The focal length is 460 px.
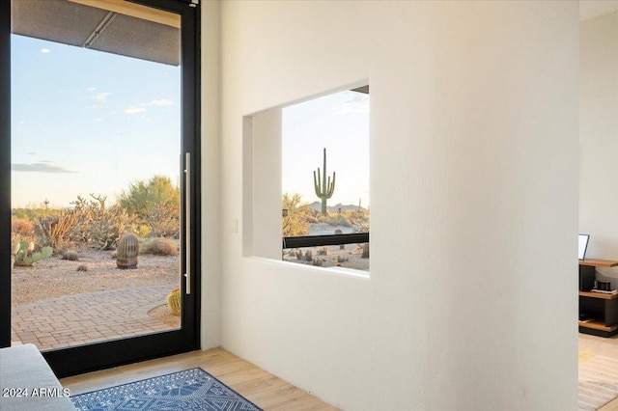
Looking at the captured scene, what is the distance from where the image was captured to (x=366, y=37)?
2439 mm

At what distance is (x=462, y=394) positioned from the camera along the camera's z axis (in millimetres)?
1952

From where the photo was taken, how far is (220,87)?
12.4ft

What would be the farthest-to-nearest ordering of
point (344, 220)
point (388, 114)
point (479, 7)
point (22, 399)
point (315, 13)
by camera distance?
point (344, 220), point (315, 13), point (388, 114), point (479, 7), point (22, 399)

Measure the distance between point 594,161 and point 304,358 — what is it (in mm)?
4028

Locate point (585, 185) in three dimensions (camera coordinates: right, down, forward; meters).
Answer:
(3.04, -0.22, 5.05)

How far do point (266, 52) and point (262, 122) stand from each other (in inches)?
32.1

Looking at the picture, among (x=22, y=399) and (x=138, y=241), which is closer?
(x=22, y=399)

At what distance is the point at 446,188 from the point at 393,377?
3.21 ft

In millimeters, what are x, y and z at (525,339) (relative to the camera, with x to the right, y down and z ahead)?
(828, 511, 1751)

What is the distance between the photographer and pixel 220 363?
3391 mm

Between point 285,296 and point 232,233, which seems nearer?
point 285,296

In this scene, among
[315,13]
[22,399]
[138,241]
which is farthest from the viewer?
[138,241]

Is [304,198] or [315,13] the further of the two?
[304,198]

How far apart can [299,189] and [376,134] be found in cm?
212

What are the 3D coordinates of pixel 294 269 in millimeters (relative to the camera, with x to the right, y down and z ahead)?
(-90, 413, 2949)

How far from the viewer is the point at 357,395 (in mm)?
2484

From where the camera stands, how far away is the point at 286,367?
9.91 feet

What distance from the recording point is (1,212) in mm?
2906

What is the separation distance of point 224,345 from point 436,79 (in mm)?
2711

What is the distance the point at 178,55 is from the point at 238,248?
63.6 inches

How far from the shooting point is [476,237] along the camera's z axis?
1.91m

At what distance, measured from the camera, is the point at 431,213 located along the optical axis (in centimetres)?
209
